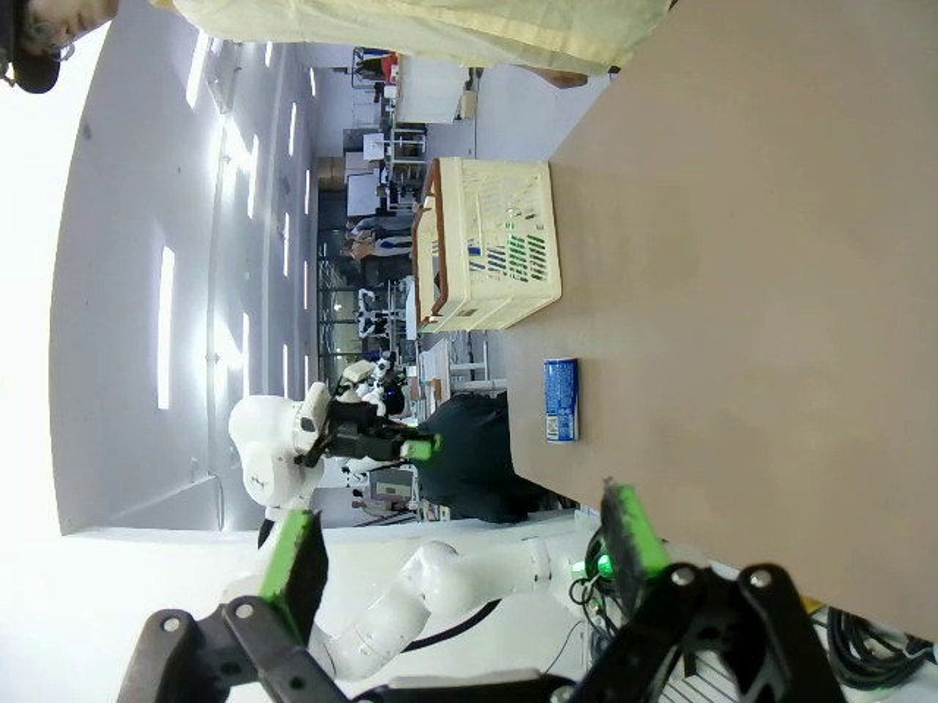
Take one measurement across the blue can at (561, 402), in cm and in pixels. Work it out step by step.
Real size ≈ 13.3 cm
Endpoints: (561, 359), (561, 443)
Apparent size = 443 − 359 = 84 px
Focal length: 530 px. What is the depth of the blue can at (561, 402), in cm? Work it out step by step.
Depth = focal length × real size ÷ apparent size = 530 × 13.3 ÷ 84 = 83.9 cm
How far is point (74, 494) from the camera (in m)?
1.88
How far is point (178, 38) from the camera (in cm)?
274.6
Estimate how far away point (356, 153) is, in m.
5.21
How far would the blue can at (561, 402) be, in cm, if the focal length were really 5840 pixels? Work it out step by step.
Depth = focal length × real size ÷ apparent size = 5840 × 13.3 ÷ 84 = 924.7 cm
